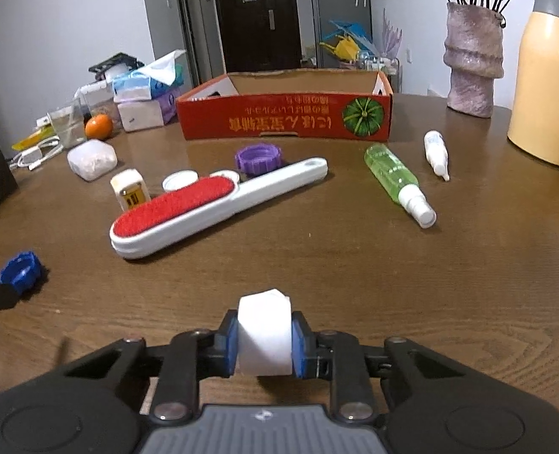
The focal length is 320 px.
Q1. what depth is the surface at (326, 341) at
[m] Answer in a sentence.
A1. In camera coordinates, the surface at (326, 341) has a depth of 0.098 m.

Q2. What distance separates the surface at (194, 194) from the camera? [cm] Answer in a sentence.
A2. From the lens, the surface at (194, 194) is about 28.9 cm away.

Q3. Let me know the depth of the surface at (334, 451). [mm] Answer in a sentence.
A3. The range from the camera to the surface at (334, 451) is 44 mm.

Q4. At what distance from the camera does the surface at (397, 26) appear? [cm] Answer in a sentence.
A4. Seen from the camera, the surface at (397, 26) lies at a depth of 174.7 cm.

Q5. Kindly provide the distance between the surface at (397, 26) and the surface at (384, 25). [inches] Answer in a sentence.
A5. Measured in 3D, the distance from the surface at (397, 26) to the surface at (384, 25) is 14.3 in.

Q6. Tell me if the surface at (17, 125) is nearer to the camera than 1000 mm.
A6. no

